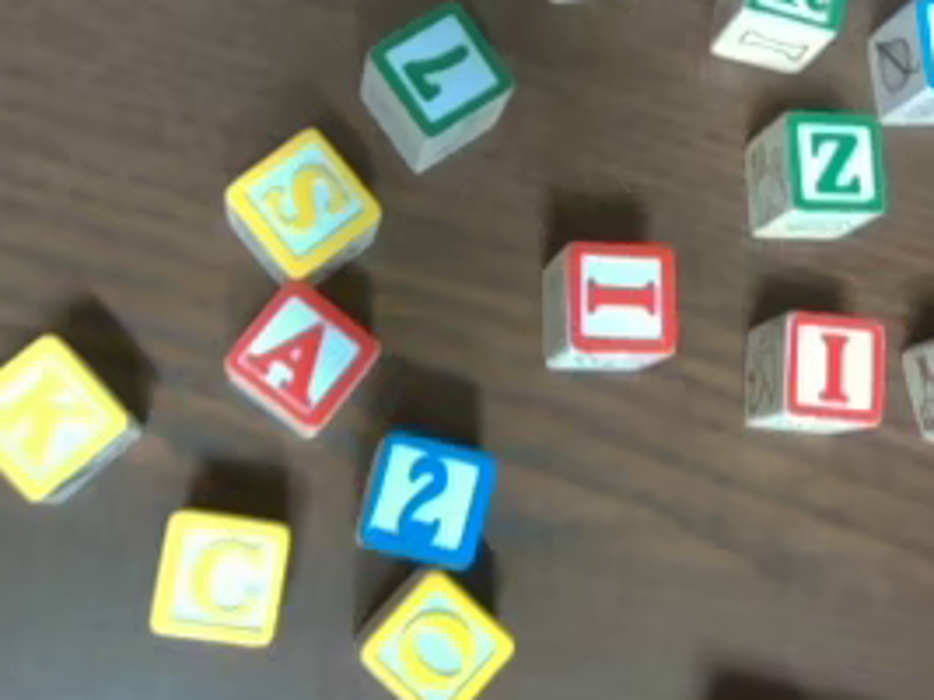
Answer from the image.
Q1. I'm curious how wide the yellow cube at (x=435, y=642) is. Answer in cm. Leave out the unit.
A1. 3.2

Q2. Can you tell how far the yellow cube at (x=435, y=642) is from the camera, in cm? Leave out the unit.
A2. 28.9

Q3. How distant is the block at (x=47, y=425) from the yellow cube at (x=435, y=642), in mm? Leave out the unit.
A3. 109

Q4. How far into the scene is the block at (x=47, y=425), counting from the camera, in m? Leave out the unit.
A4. 0.274

